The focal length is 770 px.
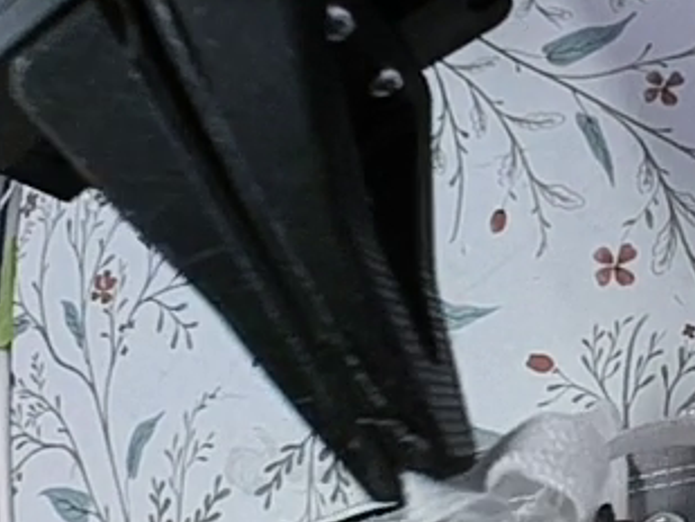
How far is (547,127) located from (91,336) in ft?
0.679

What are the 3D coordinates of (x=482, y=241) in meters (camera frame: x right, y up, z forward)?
(0.043, 0.006, 0.240)

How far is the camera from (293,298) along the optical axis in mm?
94

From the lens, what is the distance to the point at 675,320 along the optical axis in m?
0.199

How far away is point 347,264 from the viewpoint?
9.1cm

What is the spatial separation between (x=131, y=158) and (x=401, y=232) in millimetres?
44

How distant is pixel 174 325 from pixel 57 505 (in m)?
0.093

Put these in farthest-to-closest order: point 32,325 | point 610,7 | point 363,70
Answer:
point 32,325
point 610,7
point 363,70

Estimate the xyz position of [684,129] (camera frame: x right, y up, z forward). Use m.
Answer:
(0.104, 0.039, 0.217)

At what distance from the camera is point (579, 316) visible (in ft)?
0.704

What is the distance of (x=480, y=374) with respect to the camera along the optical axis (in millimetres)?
224

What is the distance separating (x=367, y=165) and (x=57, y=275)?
266mm

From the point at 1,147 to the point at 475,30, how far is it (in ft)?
0.290

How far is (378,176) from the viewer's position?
12.3 cm

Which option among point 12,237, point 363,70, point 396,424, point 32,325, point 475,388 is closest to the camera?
point 396,424

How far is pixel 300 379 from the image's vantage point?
0.093 metres

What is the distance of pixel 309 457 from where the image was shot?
243mm

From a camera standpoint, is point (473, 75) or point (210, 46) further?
point (473, 75)

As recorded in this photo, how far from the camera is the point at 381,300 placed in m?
0.092

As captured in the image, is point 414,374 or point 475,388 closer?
point 414,374

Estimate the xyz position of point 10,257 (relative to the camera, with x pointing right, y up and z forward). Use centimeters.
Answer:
(-17.6, -0.2, 37.6)

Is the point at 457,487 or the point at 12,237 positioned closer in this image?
the point at 457,487

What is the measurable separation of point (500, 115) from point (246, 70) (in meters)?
0.178
